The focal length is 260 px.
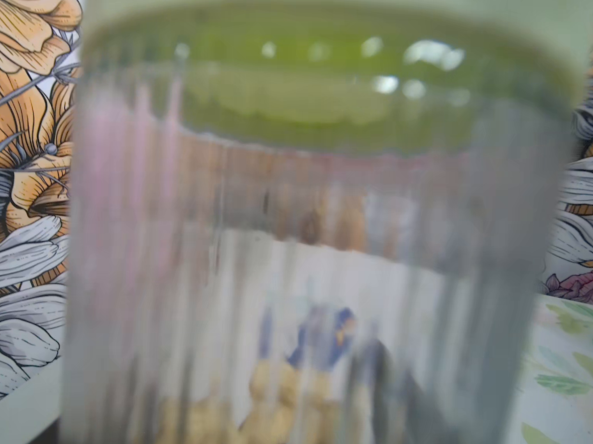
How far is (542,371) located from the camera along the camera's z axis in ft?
1.175

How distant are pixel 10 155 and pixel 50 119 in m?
0.066

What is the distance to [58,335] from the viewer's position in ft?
1.183

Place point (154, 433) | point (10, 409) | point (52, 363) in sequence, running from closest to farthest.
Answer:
point (154, 433) → point (10, 409) → point (52, 363)

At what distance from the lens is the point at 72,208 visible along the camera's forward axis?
1.130 ft

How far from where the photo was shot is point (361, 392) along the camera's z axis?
289 millimetres

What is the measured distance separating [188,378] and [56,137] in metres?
0.425

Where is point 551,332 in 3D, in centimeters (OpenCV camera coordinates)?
(34.0, 13.9, 41.0)

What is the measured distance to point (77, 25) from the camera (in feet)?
1.074

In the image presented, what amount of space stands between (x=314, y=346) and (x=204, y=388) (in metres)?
0.085

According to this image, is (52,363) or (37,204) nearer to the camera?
(37,204)

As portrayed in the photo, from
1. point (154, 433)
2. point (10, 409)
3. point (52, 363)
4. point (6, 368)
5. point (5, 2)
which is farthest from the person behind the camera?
point (52, 363)

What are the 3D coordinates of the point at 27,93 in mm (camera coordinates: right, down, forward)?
(-346, -156, 290)

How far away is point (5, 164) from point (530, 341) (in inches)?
27.94

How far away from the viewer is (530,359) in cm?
37.2

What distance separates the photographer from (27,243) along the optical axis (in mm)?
311

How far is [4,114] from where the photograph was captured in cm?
27.3

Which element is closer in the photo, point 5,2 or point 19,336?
point 5,2

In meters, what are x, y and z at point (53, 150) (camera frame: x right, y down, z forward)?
(-0.340, -0.094, 0.322)

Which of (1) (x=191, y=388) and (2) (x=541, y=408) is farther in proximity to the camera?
(2) (x=541, y=408)

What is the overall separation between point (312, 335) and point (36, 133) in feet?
1.366

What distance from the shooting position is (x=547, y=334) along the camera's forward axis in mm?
406

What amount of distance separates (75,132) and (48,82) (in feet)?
0.214
